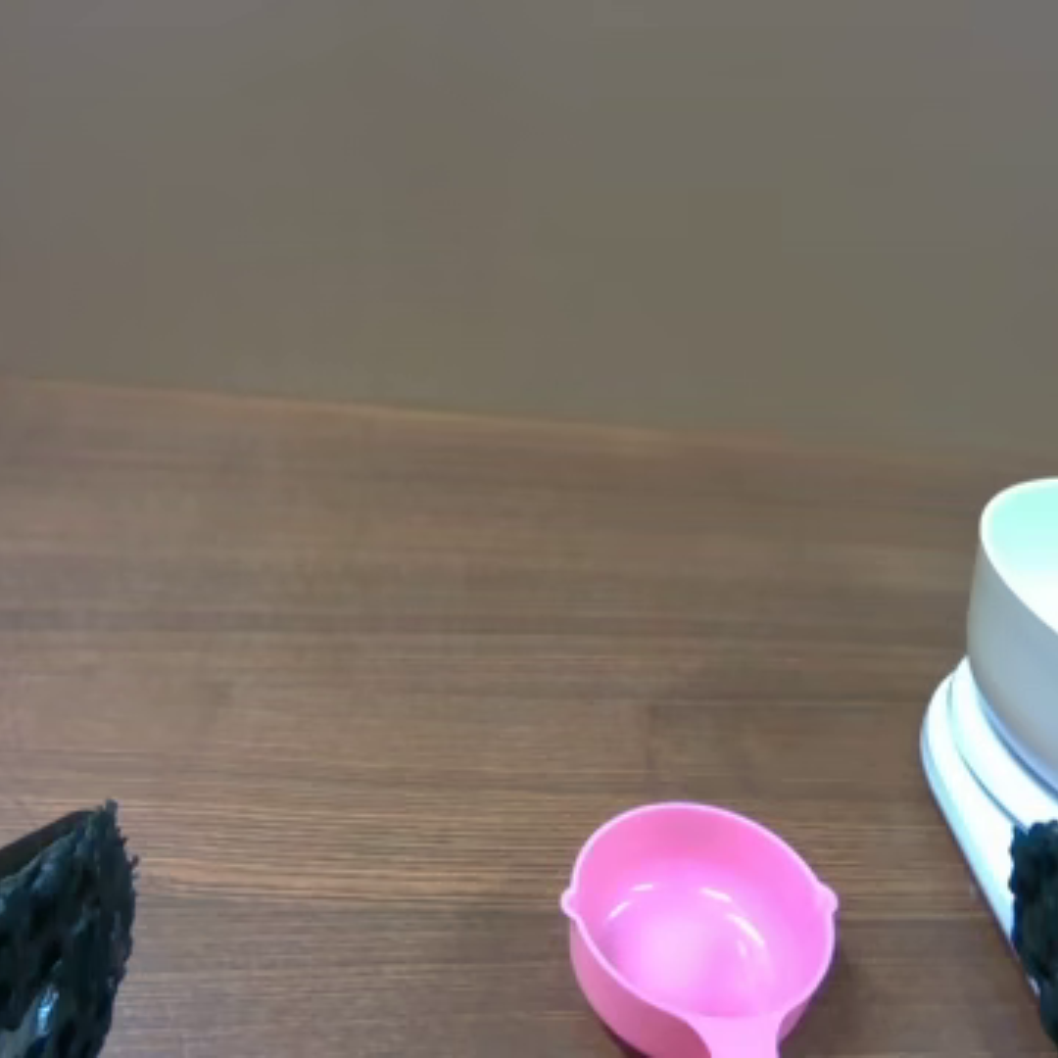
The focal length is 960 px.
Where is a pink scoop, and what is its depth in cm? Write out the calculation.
Position in the image: (695, 900)
Endpoints: (573, 874), (809, 992)
Size in pixels = √((809 − 573)² + (992 − 874)²) = 264 px
Real size ≈ 7.3 cm
Distance from the camera = focal length × real size ÷ size in pixels = 960 × 7.3 ÷ 264 = 26.5 cm
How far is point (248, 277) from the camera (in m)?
0.56
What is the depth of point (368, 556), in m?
0.45
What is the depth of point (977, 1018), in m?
0.28
